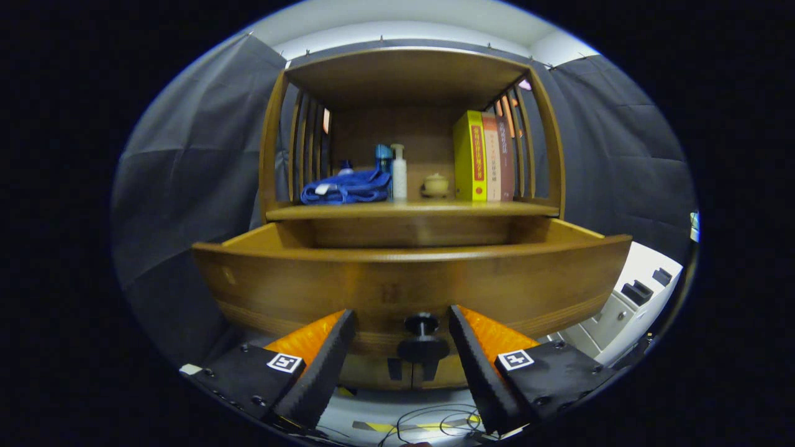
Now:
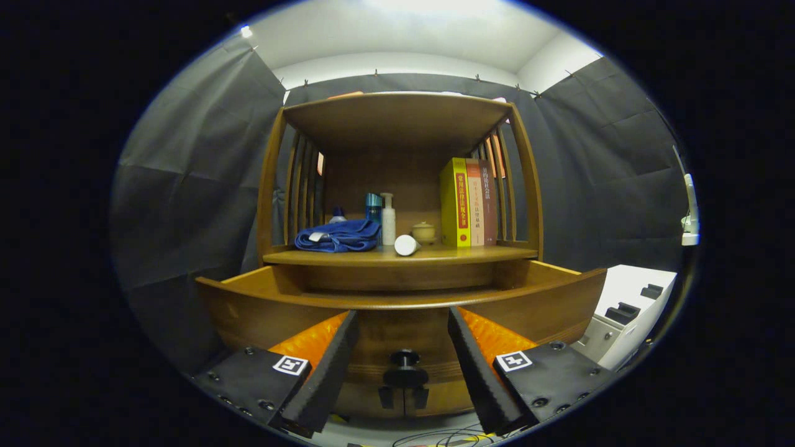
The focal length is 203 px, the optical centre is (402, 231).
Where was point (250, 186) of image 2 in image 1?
[253, 150]
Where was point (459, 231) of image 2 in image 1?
[475, 183]
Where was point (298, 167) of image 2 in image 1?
[302, 124]
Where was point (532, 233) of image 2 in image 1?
[553, 190]
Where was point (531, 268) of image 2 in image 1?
[552, 227]
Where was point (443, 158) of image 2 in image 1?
[456, 113]
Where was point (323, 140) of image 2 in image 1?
[329, 97]
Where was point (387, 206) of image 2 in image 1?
[398, 158]
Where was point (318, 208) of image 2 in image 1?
[325, 165]
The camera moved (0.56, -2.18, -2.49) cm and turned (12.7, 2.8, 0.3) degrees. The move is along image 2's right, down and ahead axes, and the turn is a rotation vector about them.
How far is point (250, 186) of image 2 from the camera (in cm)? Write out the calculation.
Match in image 1: (253, 150)
Lens distortion: too large to triangulate
Estimated depth ≈ 79.8 cm
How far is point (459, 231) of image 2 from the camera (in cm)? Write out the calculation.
Match in image 1: (475, 183)
Lens distortion: too large to triangulate
Estimated depth ≈ 53.2 cm
